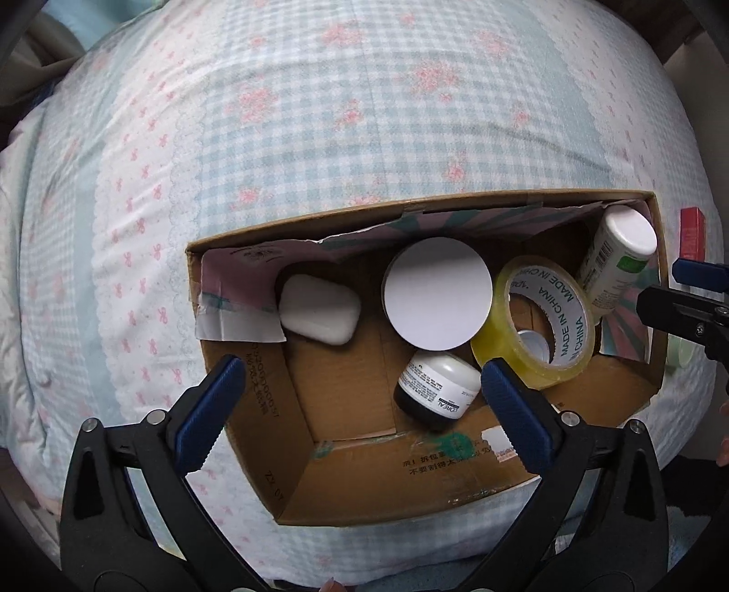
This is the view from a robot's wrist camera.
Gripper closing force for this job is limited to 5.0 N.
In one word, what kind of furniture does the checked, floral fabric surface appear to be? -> Bed
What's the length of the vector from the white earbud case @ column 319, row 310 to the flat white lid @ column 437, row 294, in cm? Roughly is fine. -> 8
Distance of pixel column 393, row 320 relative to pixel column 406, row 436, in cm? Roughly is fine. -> 11
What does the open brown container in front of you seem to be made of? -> Corrugated cardboard
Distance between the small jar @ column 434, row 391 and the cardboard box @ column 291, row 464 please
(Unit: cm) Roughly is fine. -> 11
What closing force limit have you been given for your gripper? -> My gripper's closing force is limited to 5.0 N.
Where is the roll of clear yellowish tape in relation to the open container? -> Inside the box
